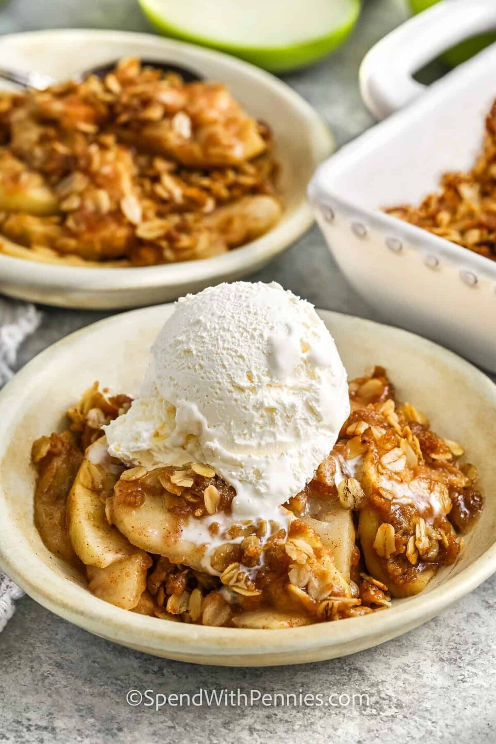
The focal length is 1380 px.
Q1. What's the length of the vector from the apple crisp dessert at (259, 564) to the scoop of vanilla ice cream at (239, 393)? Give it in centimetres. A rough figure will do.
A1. 5 centimetres.

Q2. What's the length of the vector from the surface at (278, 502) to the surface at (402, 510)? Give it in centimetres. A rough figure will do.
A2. 4 centimetres.

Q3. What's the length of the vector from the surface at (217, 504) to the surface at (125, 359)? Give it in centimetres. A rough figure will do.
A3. 9 centimetres.

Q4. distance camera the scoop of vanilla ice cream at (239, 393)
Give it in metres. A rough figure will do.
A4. 0.40 metres.

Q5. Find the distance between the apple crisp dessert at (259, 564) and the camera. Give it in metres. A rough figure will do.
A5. 0.39 metres.

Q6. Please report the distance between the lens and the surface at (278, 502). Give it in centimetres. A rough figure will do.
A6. 39 centimetres.

